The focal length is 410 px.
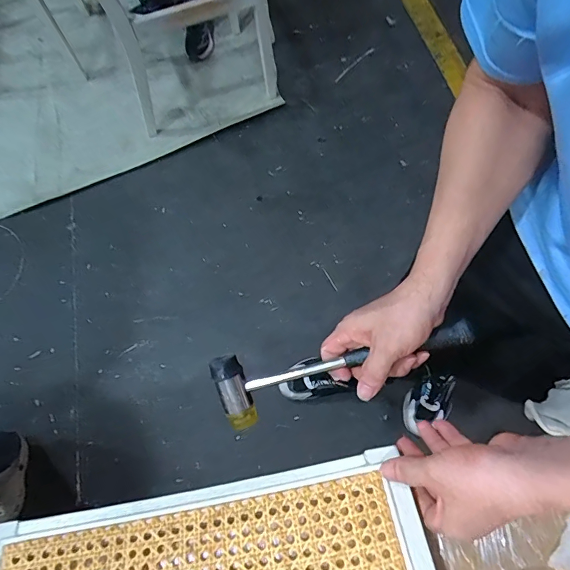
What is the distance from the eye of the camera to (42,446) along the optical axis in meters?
1.16

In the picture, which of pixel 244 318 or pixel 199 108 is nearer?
pixel 244 318

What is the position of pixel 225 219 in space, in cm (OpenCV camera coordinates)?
(-20.5, -22.7, 141.0)

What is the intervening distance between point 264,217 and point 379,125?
59.9 centimetres

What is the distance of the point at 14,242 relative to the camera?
1.37 meters

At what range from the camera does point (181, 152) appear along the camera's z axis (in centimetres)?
154.9

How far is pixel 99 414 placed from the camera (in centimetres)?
117.6

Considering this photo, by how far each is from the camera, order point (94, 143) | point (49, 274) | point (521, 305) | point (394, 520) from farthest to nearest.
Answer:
1. point (94, 143)
2. point (49, 274)
3. point (521, 305)
4. point (394, 520)

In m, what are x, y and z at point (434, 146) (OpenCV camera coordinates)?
(0.565, -0.526, 1.539)

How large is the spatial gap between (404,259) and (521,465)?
1087 mm

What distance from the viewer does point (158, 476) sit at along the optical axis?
3.634 ft

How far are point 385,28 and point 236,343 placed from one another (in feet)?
4.97

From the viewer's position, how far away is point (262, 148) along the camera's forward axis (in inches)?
59.37

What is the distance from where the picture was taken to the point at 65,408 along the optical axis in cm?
118.7

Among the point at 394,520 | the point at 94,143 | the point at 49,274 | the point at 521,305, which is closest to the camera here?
the point at 394,520

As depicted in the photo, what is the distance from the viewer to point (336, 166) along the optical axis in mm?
1481

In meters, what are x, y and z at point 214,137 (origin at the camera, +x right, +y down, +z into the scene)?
(-0.270, -0.563, 1.548)

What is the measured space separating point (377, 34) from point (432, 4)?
0.27m

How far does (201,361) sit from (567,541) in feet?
3.29

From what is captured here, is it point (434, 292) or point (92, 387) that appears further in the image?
point (92, 387)

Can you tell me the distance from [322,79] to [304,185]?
50.1cm

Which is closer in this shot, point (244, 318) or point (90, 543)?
point (90, 543)

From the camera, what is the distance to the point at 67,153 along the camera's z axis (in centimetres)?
149.7
